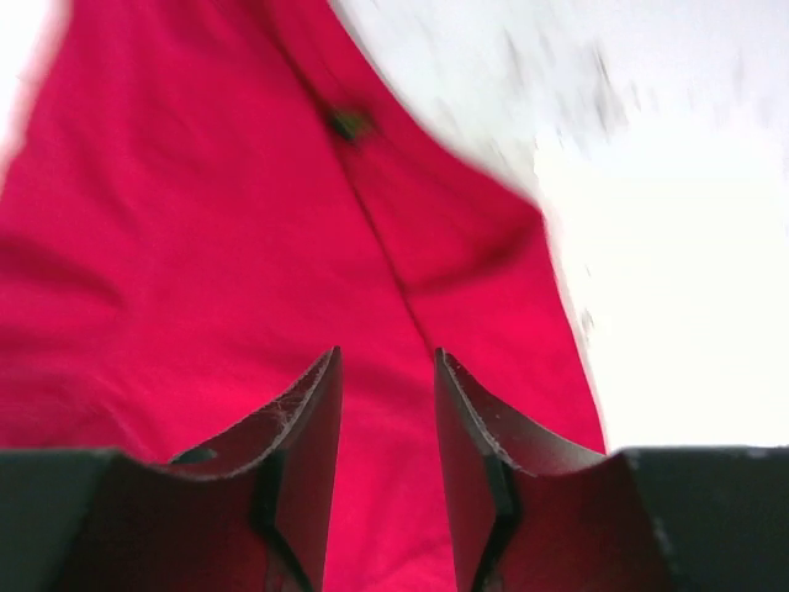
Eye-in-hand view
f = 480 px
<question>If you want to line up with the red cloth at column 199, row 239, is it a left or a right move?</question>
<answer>Left</answer>
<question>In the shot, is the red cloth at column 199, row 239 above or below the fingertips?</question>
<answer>Above</answer>
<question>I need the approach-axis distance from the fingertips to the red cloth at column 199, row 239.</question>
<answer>0.075 m</answer>
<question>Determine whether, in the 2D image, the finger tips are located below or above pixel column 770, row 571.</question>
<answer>Above</answer>
